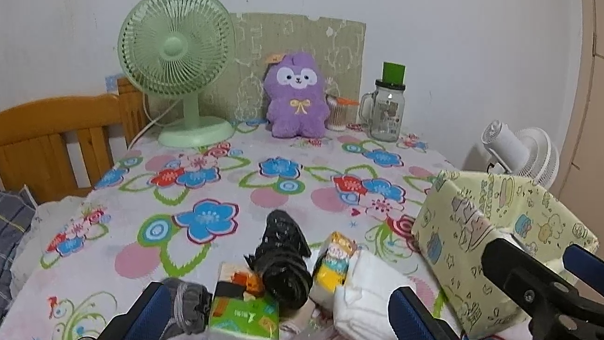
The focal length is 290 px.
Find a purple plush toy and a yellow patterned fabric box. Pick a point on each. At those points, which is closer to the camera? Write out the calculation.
Purple plush toy: pixel (298, 95), depth ~ 58.3 cm
Yellow patterned fabric box: pixel (455, 248), depth ~ 23.2 cm
Comparison: 23.2 < 58.3
Closer: yellow patterned fabric box
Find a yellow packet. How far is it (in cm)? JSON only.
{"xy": [334, 265], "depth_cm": 24.0}
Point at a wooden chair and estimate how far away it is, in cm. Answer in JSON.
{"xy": [38, 142], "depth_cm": 63.0}
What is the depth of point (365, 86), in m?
0.695
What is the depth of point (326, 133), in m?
0.654
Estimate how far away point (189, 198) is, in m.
0.395
